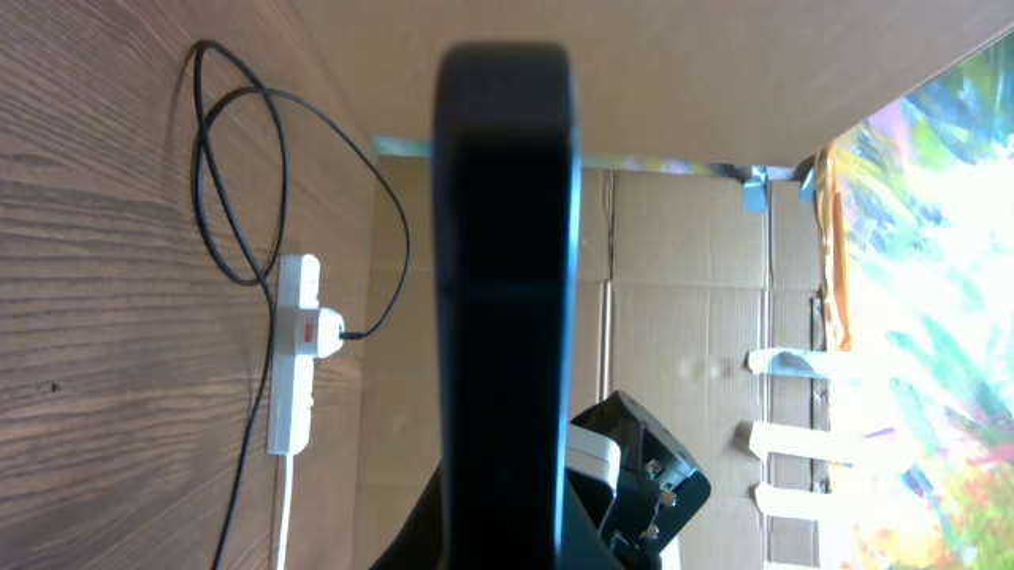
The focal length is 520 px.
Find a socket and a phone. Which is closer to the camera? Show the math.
Socket: pixel (297, 357), depth ≈ 52.1 cm
Phone: pixel (506, 285), depth ≈ 5.1 cm
Comparison: 5.1 < 52.1
Closer: phone
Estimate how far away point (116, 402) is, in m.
0.299
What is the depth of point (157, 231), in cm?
33.1
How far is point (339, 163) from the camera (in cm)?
73.0
